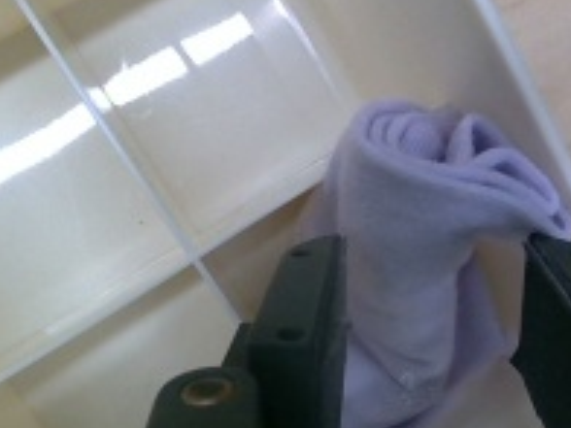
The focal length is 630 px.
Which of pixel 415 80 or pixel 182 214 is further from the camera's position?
pixel 182 214

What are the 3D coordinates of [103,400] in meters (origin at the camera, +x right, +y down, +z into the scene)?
(-0.045, 0.047, 0.163)

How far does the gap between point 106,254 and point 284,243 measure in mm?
44

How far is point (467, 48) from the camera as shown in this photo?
104 mm

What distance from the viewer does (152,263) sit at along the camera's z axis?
16.3 centimetres

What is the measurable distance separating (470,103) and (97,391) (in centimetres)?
11.4

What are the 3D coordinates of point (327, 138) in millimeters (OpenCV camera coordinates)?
(12, -20, 168)

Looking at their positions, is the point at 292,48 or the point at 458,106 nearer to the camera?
the point at 458,106

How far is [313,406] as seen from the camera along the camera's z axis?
0.229ft

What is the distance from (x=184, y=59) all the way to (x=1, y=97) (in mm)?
42

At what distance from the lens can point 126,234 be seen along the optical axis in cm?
16.2

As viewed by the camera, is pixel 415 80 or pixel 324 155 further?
pixel 324 155

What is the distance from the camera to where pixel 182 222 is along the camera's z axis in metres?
0.164

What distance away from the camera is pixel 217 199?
0.542 feet

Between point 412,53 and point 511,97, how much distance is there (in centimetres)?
4.1

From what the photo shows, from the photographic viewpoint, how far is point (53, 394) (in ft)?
0.531

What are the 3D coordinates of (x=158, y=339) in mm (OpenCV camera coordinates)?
(-31, 32, 164)

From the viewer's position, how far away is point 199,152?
164 millimetres

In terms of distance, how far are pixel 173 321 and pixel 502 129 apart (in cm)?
10.3

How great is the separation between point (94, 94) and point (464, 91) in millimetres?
92

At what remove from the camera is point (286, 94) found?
16.6 centimetres
